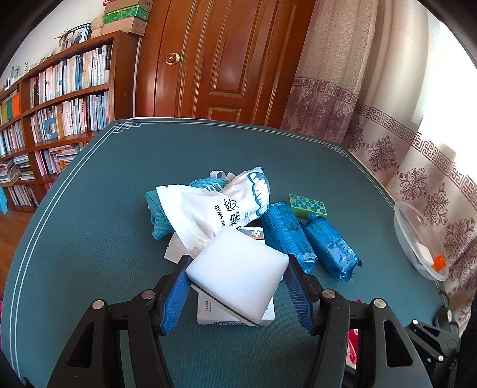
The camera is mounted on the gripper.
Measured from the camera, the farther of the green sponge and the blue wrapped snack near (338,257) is the green sponge.
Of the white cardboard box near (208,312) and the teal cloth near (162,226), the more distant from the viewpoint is the teal cloth.
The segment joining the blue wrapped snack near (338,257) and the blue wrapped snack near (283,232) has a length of 74 mm.
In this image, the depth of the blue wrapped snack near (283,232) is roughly 198 mm.
